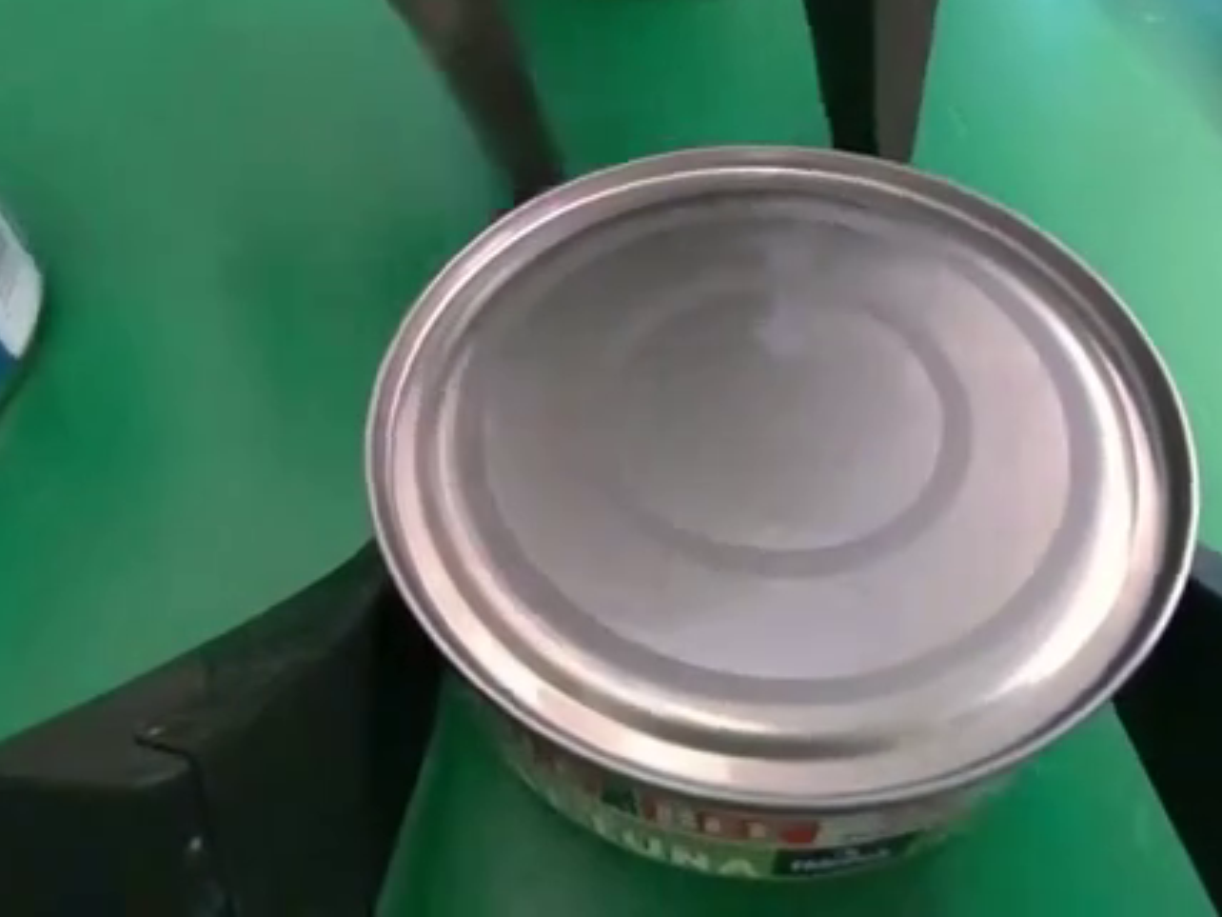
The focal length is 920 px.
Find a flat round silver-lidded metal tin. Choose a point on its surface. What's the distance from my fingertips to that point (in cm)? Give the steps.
Where the fingertips would meet: pixel (771, 564), depth: about 10.9 cm
Flat round silver-lidded metal tin: pixel (780, 478), depth: about 8.8 cm
Ahead = object depth - fingertip depth = 8.8 - 10.9 = -2.1 cm
Right of the fingertips: about -0.1 cm
Down from the fingertips: about -1.2 cm
Straight-line distance = sqrt(ahead^2 + right^2 + down^2) = sqrt((-2.1)^2 + (-0.1)^2 + (-1.2)^2) = 2.4 cm
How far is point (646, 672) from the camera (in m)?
0.077
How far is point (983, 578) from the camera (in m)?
0.082
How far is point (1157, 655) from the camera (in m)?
0.089
